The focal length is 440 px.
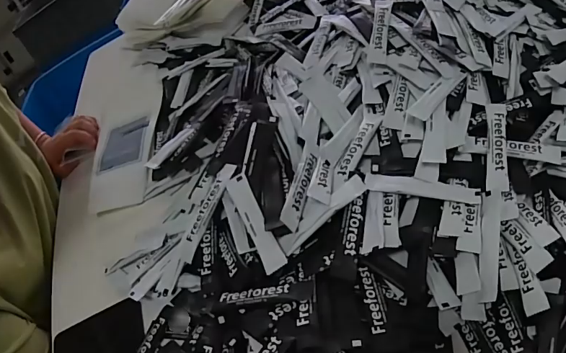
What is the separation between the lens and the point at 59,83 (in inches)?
66.28

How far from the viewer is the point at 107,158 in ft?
2.30

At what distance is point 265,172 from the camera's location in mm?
497

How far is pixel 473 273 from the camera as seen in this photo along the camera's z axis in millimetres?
389

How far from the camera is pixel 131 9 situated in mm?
919

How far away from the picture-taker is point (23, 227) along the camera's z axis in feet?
1.92

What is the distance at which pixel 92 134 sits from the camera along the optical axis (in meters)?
0.76

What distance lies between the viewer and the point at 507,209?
0.41 m
